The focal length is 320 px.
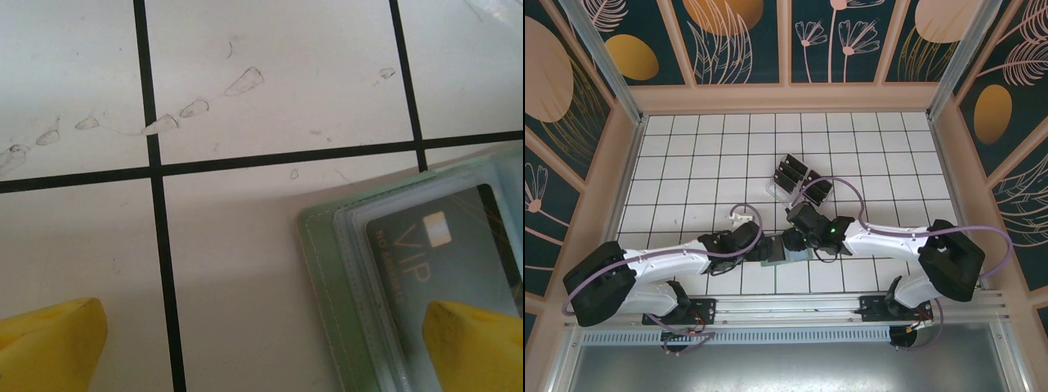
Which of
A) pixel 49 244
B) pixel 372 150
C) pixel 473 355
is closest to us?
pixel 473 355

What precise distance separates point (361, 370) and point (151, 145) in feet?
0.343

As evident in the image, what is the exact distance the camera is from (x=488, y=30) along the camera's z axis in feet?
0.448

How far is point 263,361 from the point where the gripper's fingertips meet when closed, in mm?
26

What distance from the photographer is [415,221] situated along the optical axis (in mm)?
112

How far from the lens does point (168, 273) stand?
0.107 m

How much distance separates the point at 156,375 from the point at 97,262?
0.041m

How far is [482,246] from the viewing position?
116mm

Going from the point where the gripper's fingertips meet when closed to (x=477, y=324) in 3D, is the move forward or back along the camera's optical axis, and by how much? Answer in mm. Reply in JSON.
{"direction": "back", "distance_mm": 19}

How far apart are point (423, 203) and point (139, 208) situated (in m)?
0.098

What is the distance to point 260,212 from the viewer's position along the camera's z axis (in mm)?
114

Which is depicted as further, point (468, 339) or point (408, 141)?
point (408, 141)

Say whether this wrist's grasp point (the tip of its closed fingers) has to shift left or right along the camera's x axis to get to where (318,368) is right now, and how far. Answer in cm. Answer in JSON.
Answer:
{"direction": "right", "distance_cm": 1.9}

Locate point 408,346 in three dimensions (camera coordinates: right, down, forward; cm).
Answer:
(5.1, 5.0, 10.9)

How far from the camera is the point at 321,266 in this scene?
114 millimetres

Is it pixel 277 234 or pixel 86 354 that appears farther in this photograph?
pixel 277 234

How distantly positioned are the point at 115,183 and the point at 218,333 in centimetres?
6.1

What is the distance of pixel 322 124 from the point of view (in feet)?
0.396

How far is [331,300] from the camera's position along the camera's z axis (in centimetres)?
11.3

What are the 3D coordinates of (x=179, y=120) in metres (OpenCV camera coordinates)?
(-0.028, -0.027, 0.113)

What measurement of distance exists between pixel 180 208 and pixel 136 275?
0.026 meters

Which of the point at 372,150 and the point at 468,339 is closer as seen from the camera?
the point at 468,339

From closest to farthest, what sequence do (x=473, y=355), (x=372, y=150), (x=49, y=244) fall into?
(x=473, y=355), (x=49, y=244), (x=372, y=150)

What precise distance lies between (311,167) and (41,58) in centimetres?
10.0

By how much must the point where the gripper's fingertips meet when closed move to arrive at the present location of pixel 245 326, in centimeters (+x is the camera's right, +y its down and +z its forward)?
(-0.7, 0.9, 1.6)

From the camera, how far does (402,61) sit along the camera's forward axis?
0.422 feet

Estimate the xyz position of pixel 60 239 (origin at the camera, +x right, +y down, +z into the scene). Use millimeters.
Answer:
(-64, 13, 103)
